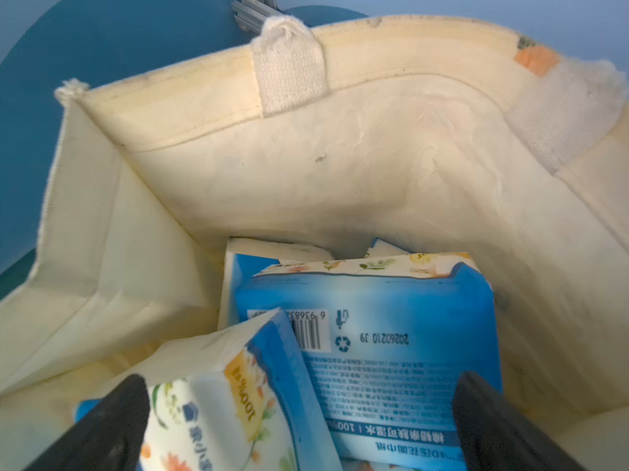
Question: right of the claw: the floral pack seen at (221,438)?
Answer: No

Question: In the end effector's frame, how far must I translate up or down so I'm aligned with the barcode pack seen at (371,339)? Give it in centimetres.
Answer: The up/down move of the end effector in its own frame that lines it up with the barcode pack seen at (371,339) is 2.9 centimetres down.

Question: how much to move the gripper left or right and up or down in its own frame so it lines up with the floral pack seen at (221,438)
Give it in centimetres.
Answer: The in-plane displacement from the gripper axis to the floral pack seen at (221,438) amounts to 2.5 centimetres to the left and 2.7 centimetres down.

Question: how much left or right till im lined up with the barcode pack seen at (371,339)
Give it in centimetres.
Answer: It comes to 3.7 centimetres to the right.

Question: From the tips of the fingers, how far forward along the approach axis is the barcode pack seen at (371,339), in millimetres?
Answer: The barcode pack seen at (371,339) is 50 millimetres ahead.

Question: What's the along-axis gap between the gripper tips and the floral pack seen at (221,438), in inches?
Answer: 0.2 inches along the approach axis.

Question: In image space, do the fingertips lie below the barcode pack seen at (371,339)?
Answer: Yes.

